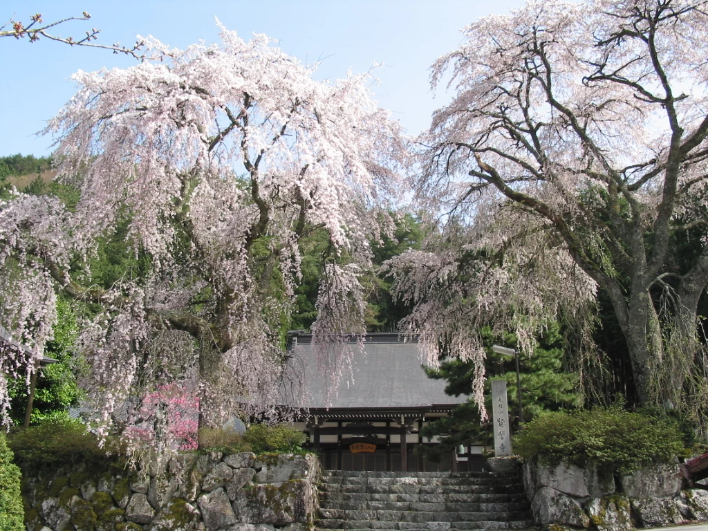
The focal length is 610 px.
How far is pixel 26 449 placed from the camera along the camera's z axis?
834cm

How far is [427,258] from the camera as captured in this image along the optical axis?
10.9 meters

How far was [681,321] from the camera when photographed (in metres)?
7.93

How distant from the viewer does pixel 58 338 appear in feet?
46.5

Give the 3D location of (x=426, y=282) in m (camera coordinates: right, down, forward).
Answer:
(1.29, 0.30, 10.87)

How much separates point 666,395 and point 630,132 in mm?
4770

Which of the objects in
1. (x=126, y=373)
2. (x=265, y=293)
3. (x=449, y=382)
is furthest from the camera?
(x=449, y=382)

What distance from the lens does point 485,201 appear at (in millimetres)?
9977

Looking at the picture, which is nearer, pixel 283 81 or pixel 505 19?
pixel 283 81

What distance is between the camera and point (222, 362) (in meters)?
8.02

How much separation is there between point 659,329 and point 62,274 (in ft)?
24.7

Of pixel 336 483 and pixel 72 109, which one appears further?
pixel 336 483

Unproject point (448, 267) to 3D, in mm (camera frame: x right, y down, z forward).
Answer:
(1639, 42, 10602)

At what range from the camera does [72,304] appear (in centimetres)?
753

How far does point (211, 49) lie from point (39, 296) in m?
3.68

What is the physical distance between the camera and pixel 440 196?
10.1 m

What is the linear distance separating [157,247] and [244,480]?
10.7ft

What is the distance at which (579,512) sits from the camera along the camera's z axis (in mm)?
7508

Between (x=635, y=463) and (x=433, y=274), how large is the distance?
4489 mm

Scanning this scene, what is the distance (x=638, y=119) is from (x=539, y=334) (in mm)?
4436

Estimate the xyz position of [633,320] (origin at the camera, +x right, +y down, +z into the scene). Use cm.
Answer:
(390, 77, 852)

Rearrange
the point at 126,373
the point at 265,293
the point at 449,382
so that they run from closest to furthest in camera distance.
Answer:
the point at 126,373 < the point at 265,293 < the point at 449,382

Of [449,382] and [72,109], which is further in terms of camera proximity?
[449,382]
